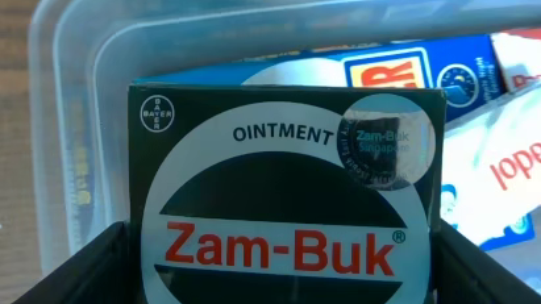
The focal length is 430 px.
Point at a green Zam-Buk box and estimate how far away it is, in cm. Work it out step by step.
Position in the image: (284, 178)
Opposite edges: (130, 206), (437, 206)
Size in pixels = 437 - 130 = 307 px
Real size: about 5.8 cm
Distance = focal length * real size / size in pixels = 430 * 5.8 / 307 = 8.1 cm
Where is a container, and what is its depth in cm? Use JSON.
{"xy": [174, 28], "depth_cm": 17.7}
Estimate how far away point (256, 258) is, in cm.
8.0
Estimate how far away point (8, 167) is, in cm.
20.0
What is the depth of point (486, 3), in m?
0.224
